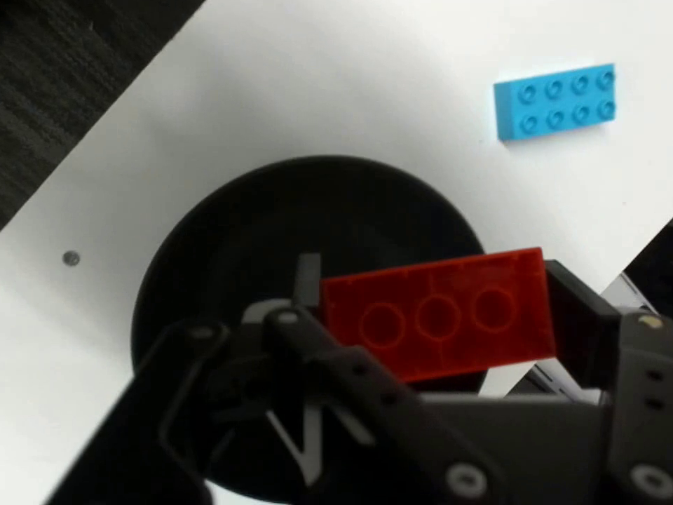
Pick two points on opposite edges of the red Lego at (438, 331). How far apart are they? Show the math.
True size ≈ 3.4 cm
Endpoints: (428, 263), (446, 376)
Apparent size = sqrt((446 - 428)^2 + (376 - 263)^2) = 114 px
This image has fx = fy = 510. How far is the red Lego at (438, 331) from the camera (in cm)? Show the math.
Depth = focal length * true size / apparent size = 510 * 3.4 / 114 = 15.2 cm
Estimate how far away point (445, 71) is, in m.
0.285
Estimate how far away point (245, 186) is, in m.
0.219
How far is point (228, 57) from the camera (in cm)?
26.0
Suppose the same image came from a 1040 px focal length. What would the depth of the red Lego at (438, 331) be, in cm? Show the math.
Depth = focal length * true size / apparent size = 1040 * 3.4 / 114 = 31.0 cm
